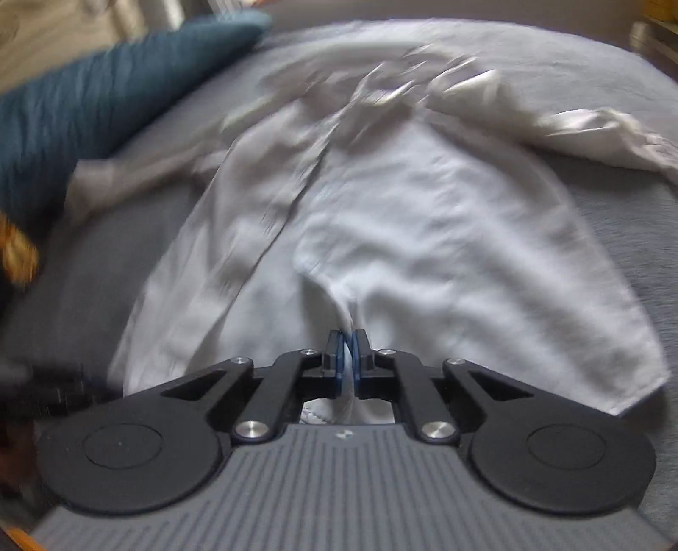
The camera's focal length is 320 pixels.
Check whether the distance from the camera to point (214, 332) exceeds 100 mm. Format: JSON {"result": true}
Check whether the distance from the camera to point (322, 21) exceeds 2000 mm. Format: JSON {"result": false}
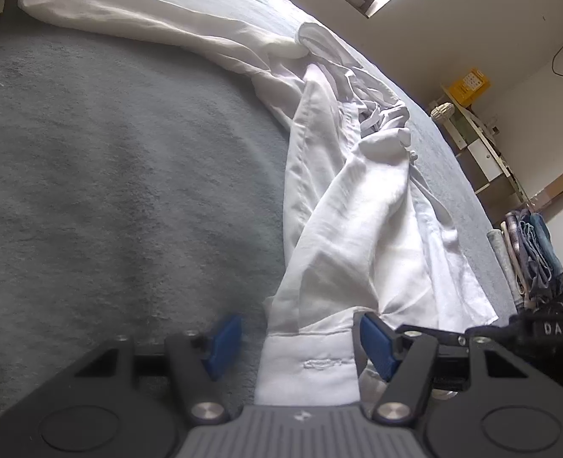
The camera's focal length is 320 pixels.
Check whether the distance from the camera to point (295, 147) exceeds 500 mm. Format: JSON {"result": false}
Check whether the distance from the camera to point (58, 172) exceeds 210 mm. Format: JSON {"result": false}
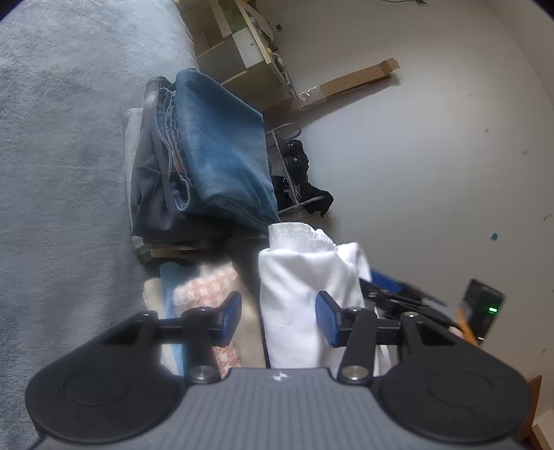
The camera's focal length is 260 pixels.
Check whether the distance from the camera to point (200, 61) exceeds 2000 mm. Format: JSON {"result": false}
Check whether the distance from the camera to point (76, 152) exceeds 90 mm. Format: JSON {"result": true}
